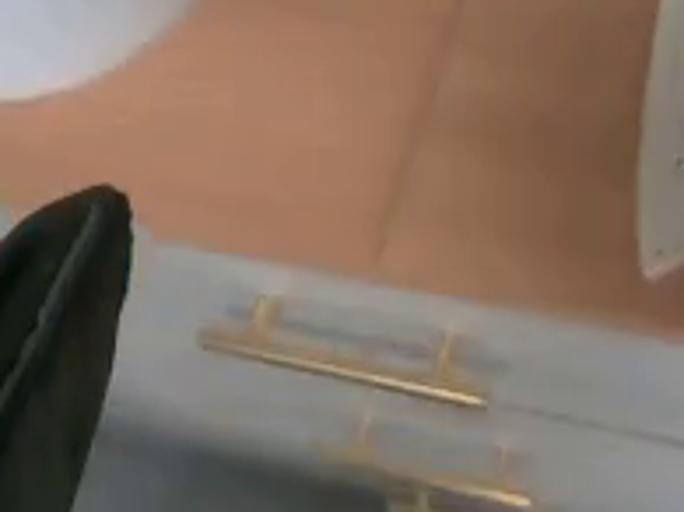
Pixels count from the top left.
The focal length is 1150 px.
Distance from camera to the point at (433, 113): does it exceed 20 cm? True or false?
true
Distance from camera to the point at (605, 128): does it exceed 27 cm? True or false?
true
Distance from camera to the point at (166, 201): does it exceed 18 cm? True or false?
true
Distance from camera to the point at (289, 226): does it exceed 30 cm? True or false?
true
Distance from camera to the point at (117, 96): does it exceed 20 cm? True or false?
true
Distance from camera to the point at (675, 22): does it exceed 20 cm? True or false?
true
